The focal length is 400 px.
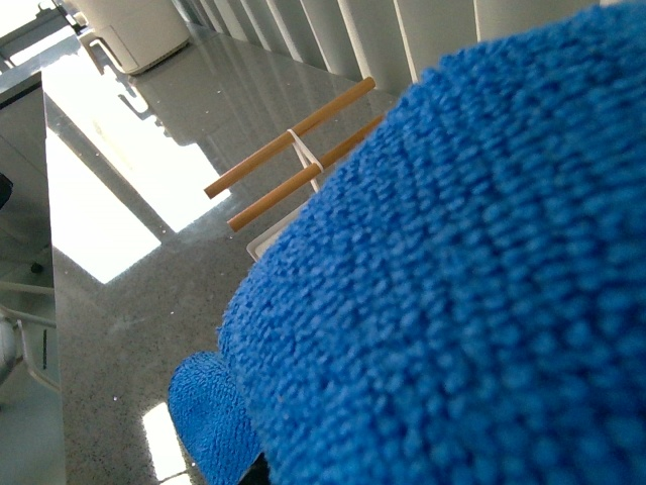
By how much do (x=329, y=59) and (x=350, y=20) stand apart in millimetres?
160

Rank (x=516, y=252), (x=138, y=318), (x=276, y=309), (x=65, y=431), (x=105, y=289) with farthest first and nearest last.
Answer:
(x=105, y=289), (x=138, y=318), (x=65, y=431), (x=276, y=309), (x=516, y=252)

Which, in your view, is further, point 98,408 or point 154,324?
point 154,324

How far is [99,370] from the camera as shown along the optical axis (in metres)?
0.507

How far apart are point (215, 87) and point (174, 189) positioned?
15.64 inches

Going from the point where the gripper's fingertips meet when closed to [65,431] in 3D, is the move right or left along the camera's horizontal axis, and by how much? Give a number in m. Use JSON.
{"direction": "left", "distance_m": 0.307}

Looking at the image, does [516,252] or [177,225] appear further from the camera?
[177,225]

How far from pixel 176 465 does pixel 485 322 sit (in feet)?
1.405

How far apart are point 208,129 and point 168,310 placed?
470 millimetres

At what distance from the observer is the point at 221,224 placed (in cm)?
61.9

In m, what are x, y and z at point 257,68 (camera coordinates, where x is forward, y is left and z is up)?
(0.993, 0.162, 0.445)

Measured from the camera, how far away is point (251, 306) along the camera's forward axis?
2.97 inches

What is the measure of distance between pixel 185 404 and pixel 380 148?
10.3 centimetres

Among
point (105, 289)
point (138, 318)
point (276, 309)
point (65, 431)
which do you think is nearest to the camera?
point (276, 309)

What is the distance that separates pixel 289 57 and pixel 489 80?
3.307 feet

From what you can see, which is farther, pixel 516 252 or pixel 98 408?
pixel 98 408

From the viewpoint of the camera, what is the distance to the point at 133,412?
1.463 ft

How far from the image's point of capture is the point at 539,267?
0.046 metres

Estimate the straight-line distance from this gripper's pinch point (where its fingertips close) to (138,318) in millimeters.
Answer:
521

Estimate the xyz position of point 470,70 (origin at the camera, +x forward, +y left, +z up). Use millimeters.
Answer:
(63, -23, 28)

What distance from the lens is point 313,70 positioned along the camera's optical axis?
86.1 centimetres

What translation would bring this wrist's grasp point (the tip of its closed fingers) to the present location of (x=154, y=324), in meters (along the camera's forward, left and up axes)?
(0.426, 0.229, -0.079)

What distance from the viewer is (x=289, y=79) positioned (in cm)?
87.6

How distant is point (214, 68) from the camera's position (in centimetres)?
110.7

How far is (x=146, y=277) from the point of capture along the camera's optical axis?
60.2cm

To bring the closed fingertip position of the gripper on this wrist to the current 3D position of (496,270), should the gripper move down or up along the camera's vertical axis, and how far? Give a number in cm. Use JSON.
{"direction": "up", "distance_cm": 2.0}

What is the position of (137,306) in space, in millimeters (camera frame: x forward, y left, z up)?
(563, 261, -83)
